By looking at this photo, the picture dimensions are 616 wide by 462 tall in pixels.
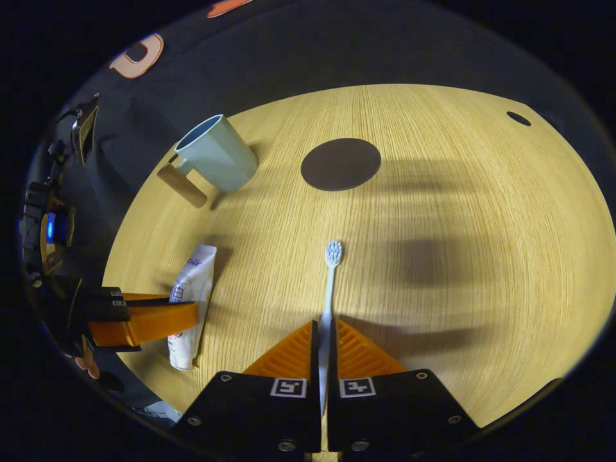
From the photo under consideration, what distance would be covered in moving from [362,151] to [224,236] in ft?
0.655

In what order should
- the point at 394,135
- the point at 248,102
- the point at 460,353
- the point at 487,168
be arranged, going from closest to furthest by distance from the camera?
the point at 460,353 → the point at 487,168 → the point at 394,135 → the point at 248,102

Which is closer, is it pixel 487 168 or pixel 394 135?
pixel 487 168

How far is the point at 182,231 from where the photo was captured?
27.0 centimetres

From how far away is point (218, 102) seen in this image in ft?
1.381

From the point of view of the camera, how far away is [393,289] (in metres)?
0.142

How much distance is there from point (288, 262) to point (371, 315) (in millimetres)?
90

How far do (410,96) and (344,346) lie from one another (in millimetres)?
426

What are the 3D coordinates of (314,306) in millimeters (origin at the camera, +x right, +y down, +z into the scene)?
(4, 70, 157)

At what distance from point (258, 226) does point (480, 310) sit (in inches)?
9.09

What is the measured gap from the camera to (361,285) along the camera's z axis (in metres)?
0.153

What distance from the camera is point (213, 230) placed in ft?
0.797

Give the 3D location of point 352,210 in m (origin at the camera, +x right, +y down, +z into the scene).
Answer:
(0.042, -0.022, 0.188)

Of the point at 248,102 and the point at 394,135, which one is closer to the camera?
the point at 394,135

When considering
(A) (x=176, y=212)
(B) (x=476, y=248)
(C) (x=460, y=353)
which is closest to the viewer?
(C) (x=460, y=353)

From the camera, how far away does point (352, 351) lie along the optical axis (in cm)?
9.6

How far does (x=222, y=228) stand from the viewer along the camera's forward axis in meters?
0.239

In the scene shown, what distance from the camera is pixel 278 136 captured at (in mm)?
303

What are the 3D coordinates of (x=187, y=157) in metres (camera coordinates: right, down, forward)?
(-0.140, -0.096, 0.193)

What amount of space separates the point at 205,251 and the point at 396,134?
10.78 inches

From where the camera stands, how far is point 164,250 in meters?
0.270

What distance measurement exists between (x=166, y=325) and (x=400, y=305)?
196 millimetres
